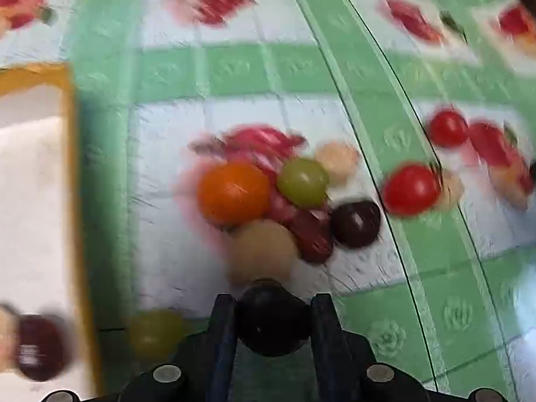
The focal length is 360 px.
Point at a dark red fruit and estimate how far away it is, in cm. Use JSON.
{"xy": [40, 348], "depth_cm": 11.8}
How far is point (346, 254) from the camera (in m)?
0.189
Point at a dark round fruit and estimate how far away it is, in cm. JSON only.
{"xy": [272, 328], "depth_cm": 11.3}
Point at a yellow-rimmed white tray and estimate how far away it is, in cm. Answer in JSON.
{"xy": [70, 155], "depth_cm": 14.1}
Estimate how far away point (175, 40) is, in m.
0.244
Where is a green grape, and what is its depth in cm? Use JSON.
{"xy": [302, 180], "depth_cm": 18.2}
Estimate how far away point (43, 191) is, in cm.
17.0
